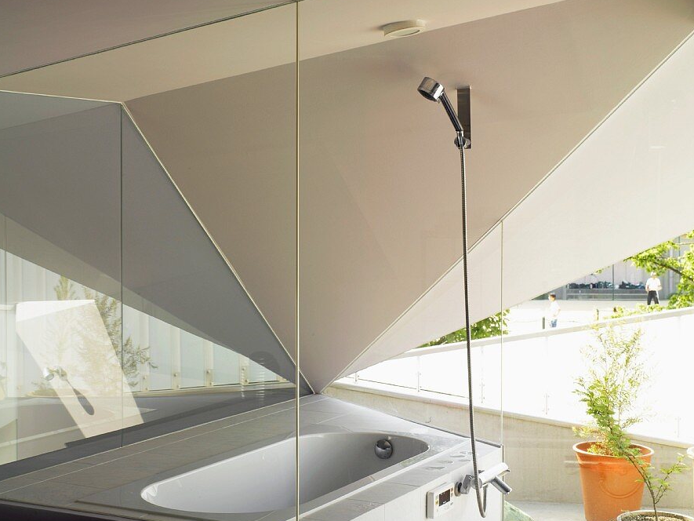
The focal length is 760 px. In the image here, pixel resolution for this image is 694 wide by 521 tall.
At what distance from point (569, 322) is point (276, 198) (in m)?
1.10

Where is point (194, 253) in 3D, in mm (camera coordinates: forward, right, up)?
(2973, -589, 29)

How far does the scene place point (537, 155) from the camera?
2.28m

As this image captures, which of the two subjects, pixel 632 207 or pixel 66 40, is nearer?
pixel 632 207

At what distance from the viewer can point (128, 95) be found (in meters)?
3.14

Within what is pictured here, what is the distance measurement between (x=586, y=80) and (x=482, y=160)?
15.8 inches

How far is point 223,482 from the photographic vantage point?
290cm

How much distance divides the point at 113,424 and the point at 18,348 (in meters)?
0.58

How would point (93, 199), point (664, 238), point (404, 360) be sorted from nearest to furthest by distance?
point (664, 238) → point (404, 360) → point (93, 199)

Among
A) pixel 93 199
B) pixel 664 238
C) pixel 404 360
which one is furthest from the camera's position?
pixel 93 199

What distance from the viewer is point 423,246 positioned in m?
2.54

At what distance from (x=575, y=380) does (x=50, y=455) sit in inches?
92.7

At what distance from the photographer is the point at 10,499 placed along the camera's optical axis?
3.28 m

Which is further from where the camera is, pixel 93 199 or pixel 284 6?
pixel 93 199

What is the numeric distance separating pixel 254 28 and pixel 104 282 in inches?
51.6

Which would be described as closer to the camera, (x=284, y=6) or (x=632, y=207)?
(x=632, y=207)

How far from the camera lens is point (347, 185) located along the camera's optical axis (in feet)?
8.67

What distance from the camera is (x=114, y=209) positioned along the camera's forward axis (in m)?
3.26

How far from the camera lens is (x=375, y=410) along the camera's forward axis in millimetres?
2715

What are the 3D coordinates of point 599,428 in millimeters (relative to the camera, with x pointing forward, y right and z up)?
(2162, 718, -478)

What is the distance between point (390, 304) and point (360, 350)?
196 millimetres

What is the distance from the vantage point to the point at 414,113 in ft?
8.25

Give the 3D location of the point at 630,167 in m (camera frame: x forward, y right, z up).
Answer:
(2.08, 0.78, 0.26)
